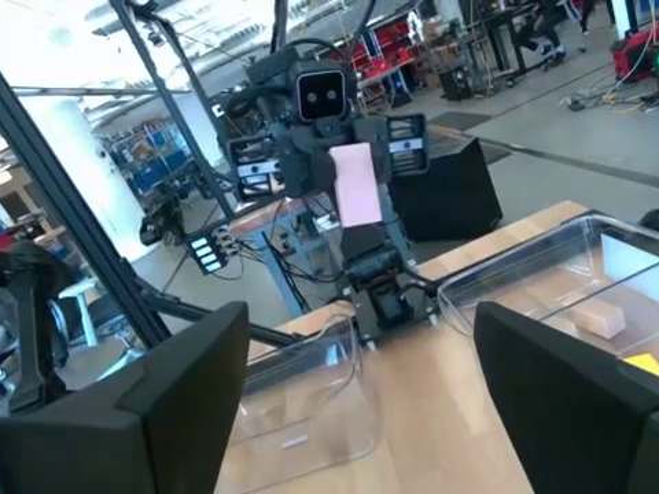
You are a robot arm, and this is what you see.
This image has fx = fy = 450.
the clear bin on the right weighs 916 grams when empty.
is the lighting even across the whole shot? no, the upper left is really bright and washed out.
Quick one: the spot at pixel (376, 306) or the spot at pixel (444, 62), which is farther out from the camera? The spot at pixel (444, 62).
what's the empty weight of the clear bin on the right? 916 grams
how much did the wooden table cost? i can't tell the table's price from a photo.
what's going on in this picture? a gripper's dark fingers reach over a wooden table with clear plastic bins, facing a black robotic device in a busy workshop.
i need the depth for the point at (599, 320) Around 517 millimeters.
